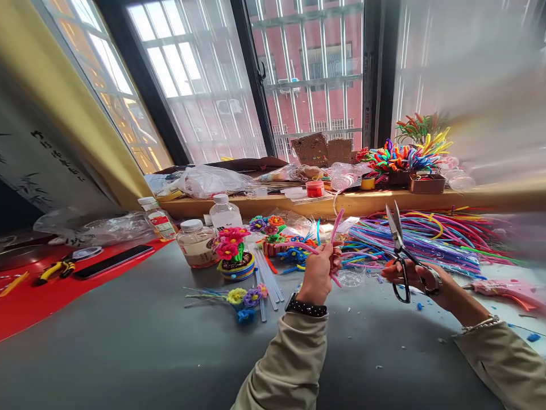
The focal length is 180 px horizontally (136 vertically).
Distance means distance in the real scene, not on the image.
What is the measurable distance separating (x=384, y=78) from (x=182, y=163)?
1494 millimetres

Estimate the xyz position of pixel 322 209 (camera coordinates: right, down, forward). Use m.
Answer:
(0.188, 0.022, 0.662)

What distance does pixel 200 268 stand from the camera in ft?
1.703

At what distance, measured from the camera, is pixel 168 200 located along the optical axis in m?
0.884

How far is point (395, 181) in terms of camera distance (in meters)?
0.604

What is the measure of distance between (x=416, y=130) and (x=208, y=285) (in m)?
1.137

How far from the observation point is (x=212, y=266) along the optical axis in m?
0.517

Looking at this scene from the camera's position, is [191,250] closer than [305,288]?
No

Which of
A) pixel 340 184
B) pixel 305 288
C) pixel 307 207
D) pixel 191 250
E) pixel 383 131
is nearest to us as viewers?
pixel 305 288

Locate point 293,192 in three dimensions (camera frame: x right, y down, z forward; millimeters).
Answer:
(75, -59, 643)

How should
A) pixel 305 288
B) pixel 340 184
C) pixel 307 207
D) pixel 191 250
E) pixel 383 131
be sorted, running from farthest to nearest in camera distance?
pixel 383 131
pixel 307 207
pixel 340 184
pixel 191 250
pixel 305 288

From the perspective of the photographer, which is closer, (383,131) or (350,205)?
(350,205)

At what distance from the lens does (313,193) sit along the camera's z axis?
1.832ft

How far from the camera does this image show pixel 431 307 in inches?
10.23

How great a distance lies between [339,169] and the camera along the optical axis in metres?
0.703

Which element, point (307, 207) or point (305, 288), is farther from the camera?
point (307, 207)

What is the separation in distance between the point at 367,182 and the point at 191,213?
761 mm

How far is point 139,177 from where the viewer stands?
0.839 metres

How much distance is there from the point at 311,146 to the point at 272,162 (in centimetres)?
31.3

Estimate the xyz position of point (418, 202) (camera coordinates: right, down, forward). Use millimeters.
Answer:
(475, -10, 497)

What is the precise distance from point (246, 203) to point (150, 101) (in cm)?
121.0

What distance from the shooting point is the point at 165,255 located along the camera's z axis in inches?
22.77

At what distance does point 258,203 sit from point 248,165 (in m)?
0.489
